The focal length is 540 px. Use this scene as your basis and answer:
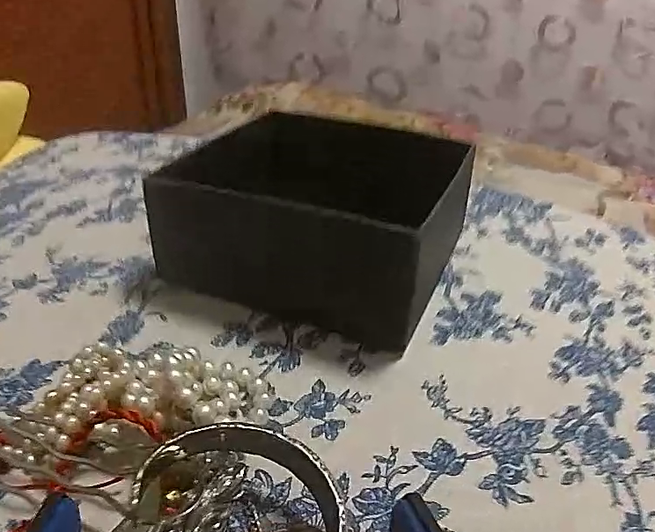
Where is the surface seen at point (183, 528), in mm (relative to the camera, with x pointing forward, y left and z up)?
(129, 38, -70)

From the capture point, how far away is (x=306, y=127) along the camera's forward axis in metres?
0.328

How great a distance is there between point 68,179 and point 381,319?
0.299 meters

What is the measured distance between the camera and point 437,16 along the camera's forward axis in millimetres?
1892

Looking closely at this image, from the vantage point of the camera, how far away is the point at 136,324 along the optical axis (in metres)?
0.236

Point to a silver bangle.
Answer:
(309, 469)

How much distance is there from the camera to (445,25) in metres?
1.901

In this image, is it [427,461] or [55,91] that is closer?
[427,461]

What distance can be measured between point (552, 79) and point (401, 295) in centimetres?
198.8

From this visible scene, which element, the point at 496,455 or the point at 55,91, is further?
the point at 55,91

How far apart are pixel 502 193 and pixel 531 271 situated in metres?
0.106

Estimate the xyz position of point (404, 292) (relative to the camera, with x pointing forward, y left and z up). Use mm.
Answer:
(208, -30, -10)

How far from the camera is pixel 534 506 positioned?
0.162m

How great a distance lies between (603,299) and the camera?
27.4 cm

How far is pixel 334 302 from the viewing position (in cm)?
22.5

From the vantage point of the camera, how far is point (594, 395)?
20.8 cm

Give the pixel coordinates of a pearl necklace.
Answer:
[150, 385]

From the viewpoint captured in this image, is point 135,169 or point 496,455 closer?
point 496,455

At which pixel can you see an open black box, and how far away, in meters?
(300, 240), 0.216 meters

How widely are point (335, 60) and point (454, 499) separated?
7.081 feet
